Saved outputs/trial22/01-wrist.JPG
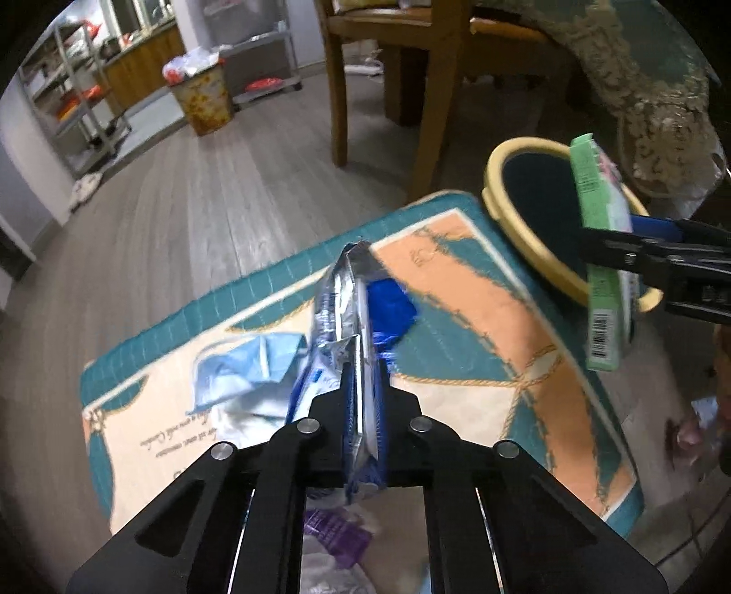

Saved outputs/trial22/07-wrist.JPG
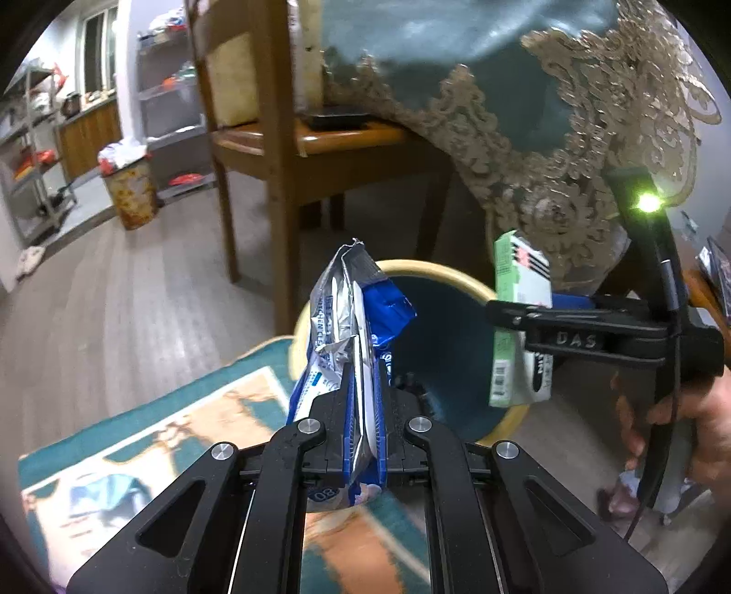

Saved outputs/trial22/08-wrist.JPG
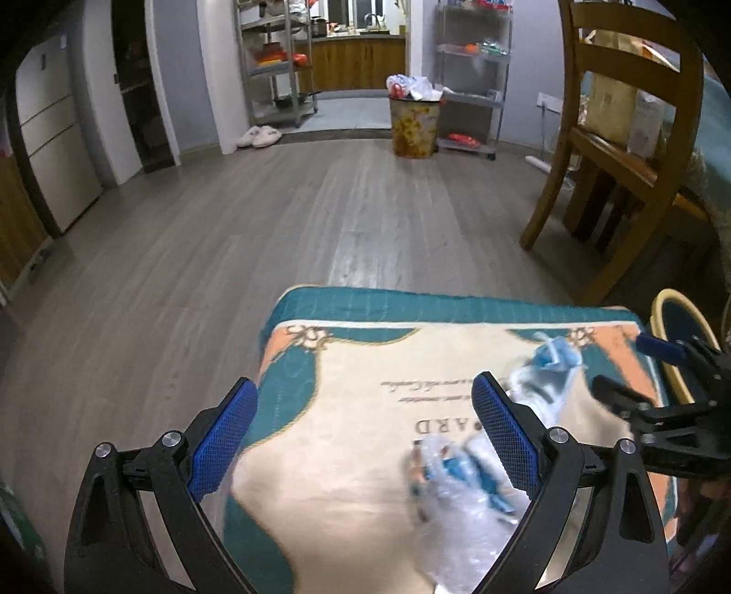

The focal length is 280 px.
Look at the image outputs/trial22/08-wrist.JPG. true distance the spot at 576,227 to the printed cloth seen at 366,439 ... 100 centimetres
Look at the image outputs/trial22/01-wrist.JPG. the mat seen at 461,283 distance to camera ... 23 centimetres
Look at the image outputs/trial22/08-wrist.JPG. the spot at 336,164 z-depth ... 114 centimetres
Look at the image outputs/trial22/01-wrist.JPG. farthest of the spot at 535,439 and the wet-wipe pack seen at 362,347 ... The spot at 535,439
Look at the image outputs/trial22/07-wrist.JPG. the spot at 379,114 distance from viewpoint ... 37 centimetres
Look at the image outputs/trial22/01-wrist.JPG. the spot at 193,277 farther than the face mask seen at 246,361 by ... 40 centimetres
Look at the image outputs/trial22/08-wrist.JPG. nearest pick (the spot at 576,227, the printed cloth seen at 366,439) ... The printed cloth seen at 366,439
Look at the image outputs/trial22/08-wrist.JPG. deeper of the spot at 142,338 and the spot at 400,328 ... The spot at 142,338
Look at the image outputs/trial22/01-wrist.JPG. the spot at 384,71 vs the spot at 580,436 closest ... The spot at 580,436
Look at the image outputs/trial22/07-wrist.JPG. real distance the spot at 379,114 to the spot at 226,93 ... 25 centimetres
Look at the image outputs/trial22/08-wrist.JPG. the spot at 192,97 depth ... 110 centimetres
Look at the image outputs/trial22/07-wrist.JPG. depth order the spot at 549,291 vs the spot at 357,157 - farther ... The spot at 357,157
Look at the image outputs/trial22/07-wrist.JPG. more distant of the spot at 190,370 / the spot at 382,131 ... The spot at 190,370
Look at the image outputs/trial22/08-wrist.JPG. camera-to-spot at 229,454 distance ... 8 centimetres
